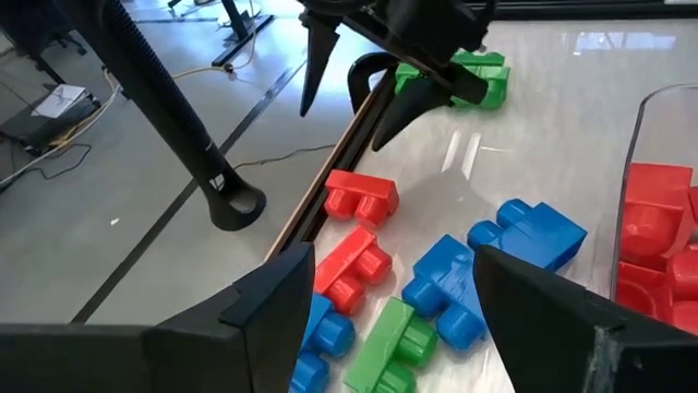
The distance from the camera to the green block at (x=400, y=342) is two hundred twenty-seven millimetres.
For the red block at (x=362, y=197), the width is forty millimetres.
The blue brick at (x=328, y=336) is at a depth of two hundred thirty-eight millimetres.
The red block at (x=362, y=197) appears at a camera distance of three hundred twelve millimetres.
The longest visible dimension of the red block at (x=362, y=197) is sixty-two millimetres.
